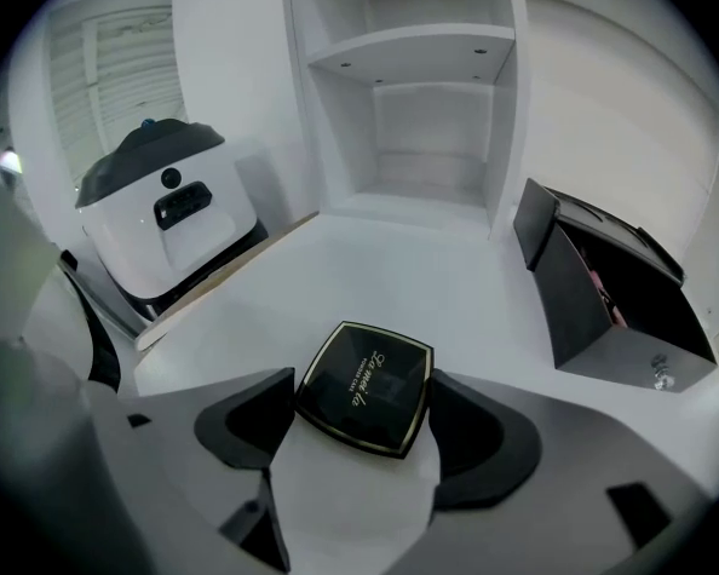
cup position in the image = no cup in this image
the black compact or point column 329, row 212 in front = the black compact
